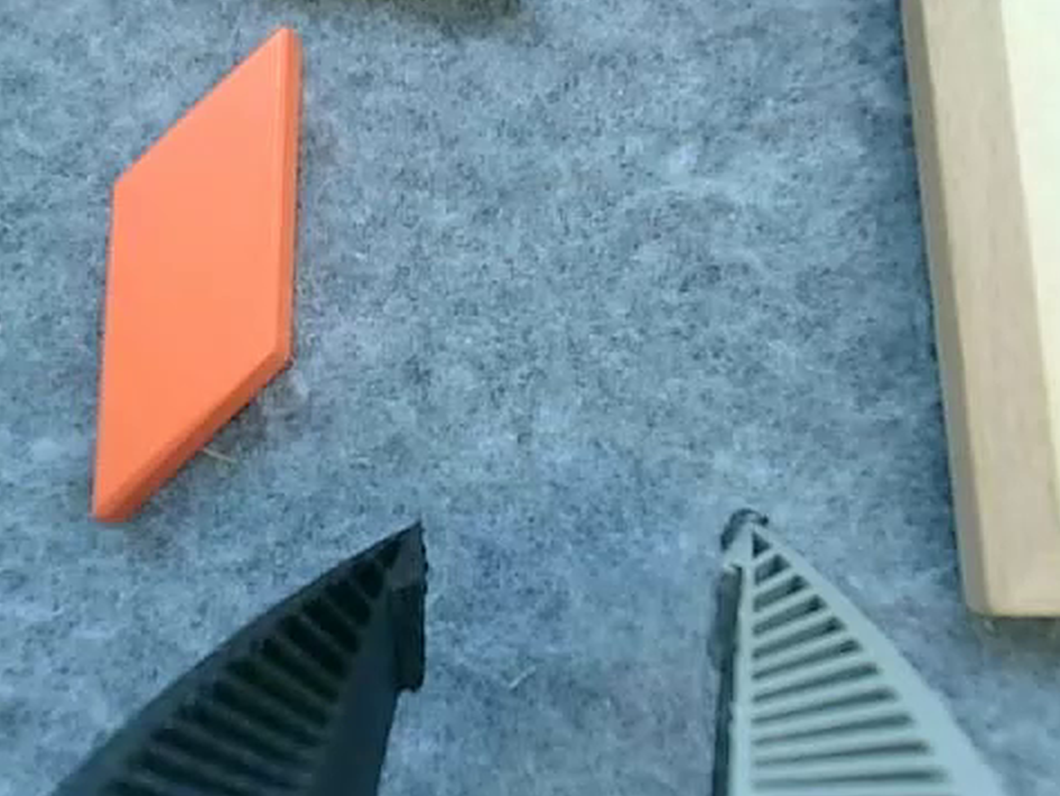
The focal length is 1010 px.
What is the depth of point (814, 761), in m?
0.08
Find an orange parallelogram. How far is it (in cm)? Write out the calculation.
Position in the image: (198, 272)
Opposite edges: (106, 270), (294, 280)
Apparent size = sqrt((294 - 106)^2 + (280 - 270)^2) = 188 px
Actual size: about 2.7 cm
Depth = focal length * actual size / apparent size = 1010 * 2.7 / 188 = 14.5 cm
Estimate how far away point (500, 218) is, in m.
0.14
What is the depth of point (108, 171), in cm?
15.3
